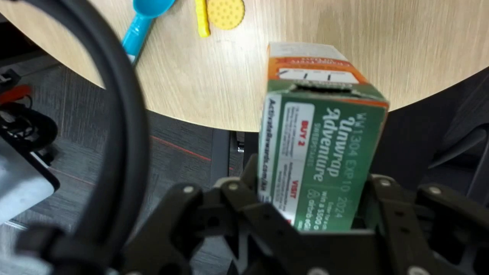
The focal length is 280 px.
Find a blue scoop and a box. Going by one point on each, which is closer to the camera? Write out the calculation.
Blue scoop: at (151, 12), depth ~ 34.3 cm
Box: at (325, 107), depth ~ 10.7 cm
Comparison: 10.7 < 34.3
Closer to the camera: box
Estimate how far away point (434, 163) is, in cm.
69.7
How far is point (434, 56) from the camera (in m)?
0.36
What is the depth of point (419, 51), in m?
0.36
